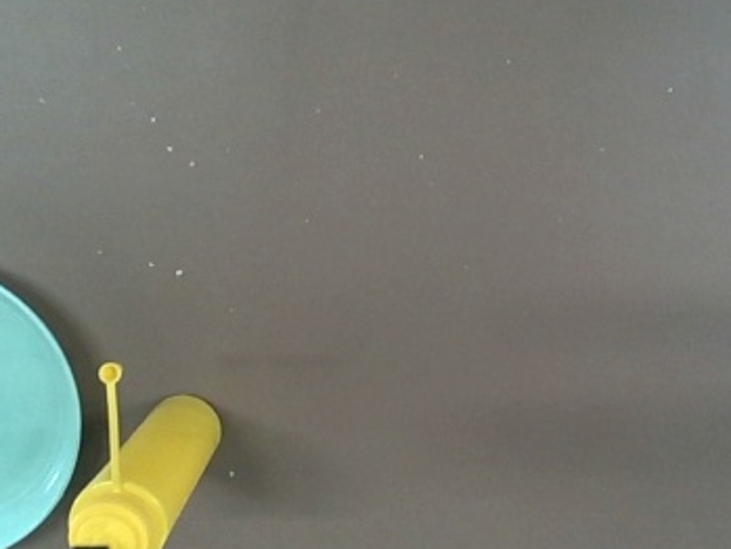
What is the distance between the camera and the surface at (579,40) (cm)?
49.1 centimetres.
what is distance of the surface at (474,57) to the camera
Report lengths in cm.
49.4 centimetres.
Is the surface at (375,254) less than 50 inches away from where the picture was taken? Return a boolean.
True
